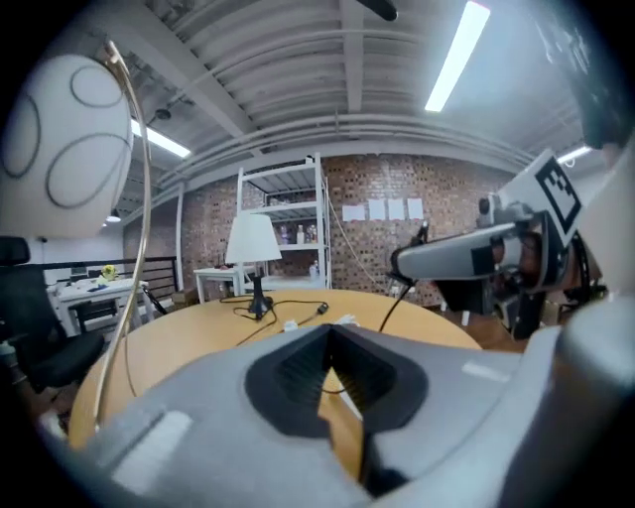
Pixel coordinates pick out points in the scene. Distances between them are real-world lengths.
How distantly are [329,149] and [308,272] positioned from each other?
1.719 m

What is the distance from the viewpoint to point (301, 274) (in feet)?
6.342

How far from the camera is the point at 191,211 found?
216.2cm

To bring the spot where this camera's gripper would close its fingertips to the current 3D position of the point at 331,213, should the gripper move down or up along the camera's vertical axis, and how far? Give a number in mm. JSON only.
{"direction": "up", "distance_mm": 541}

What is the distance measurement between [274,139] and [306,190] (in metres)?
0.810

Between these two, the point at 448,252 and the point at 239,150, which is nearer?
the point at 448,252

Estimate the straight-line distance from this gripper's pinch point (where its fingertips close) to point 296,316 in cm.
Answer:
42.0

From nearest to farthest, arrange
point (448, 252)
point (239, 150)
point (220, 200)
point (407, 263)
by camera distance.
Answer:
point (448, 252), point (407, 263), point (239, 150), point (220, 200)

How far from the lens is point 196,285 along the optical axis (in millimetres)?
2201

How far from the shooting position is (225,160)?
76.74 inches

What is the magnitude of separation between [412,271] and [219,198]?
2764 mm

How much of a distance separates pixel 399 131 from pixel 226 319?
7.924 ft

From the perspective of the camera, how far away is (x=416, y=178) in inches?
66.33

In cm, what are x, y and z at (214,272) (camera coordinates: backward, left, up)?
(-155.9, 129.0, -24.9)

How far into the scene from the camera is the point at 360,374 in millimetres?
75

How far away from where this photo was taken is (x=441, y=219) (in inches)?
65.22

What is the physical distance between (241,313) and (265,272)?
5.057 feet

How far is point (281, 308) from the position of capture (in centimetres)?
55.2

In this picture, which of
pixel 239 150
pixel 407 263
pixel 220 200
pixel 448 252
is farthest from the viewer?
pixel 220 200

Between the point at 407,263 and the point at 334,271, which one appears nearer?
the point at 407,263

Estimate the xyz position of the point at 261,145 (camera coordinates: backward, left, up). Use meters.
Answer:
(-1.697, 0.826, 1.459)

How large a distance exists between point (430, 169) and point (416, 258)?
240.5cm

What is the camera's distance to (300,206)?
134.8cm

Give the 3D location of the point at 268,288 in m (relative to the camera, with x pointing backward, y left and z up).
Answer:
(-1.424, 0.538, -0.368)

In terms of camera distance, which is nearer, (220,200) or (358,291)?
(358,291)

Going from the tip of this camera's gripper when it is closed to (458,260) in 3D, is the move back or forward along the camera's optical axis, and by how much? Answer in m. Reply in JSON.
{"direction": "back", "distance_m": 0.024}

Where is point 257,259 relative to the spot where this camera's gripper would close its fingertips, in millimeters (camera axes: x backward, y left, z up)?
(-341, 213, 29)
